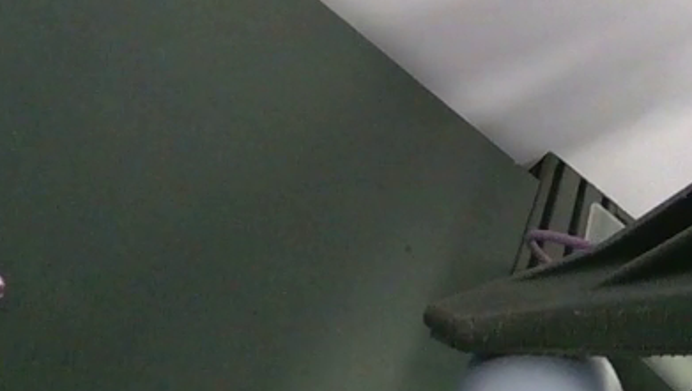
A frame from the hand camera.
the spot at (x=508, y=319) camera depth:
0.099 m
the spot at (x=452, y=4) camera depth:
0.674 m
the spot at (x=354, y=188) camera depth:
0.558 m
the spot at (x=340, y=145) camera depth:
0.580 m
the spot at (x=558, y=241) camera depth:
0.641 m
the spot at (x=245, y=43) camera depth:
0.591 m
